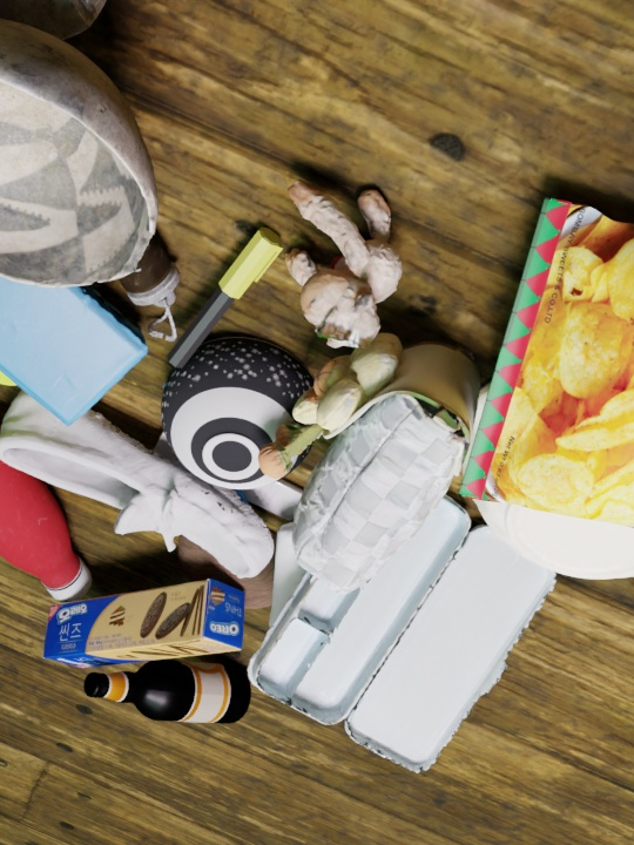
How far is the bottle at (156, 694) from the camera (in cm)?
105.2
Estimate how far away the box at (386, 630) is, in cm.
84.7
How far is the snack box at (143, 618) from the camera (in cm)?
98.8
